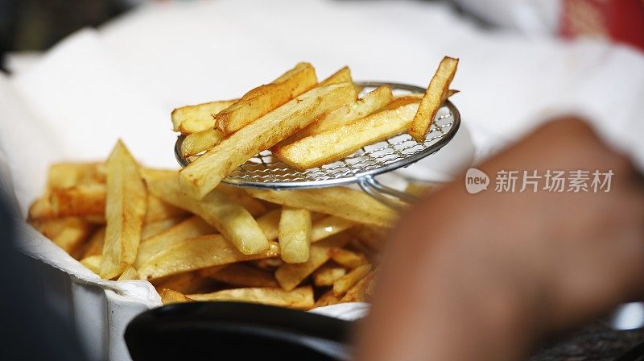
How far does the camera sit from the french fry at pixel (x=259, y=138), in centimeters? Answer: 42.0 centimeters.
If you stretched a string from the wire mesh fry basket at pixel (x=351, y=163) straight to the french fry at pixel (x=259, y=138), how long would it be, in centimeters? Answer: 5.1 centimeters.
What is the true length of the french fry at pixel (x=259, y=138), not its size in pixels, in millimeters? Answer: 85 millimeters.
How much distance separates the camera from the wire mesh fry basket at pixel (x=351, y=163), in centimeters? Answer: 44.9 centimeters.
